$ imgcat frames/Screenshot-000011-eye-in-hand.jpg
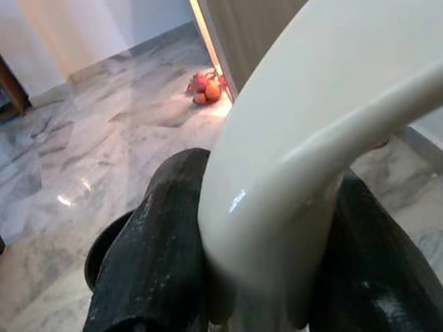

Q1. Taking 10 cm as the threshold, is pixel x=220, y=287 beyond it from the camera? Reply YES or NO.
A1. NO

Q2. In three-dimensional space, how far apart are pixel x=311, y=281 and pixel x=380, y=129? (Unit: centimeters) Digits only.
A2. 2.7

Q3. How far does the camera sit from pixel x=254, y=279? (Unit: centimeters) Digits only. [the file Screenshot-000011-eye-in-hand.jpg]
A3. 5.9

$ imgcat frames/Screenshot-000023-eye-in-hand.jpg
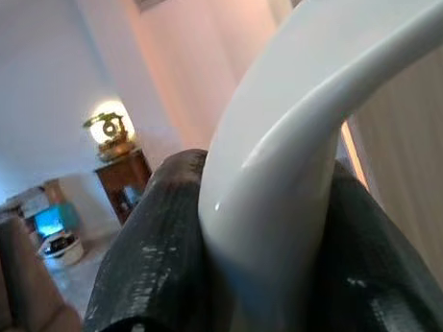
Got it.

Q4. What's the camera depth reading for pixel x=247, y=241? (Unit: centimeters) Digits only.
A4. 5.8

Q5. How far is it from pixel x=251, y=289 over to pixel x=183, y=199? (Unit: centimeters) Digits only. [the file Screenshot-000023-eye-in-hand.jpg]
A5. 2.0

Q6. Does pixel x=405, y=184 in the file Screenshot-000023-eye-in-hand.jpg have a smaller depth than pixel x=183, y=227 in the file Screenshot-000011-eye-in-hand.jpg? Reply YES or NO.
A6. NO

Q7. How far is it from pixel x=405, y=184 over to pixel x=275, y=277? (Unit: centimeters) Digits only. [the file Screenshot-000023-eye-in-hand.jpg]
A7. 94.4

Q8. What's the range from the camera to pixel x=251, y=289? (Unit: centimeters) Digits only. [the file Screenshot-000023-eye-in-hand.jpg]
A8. 6.2

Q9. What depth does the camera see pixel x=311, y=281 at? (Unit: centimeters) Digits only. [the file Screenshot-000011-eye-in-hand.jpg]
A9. 6.4

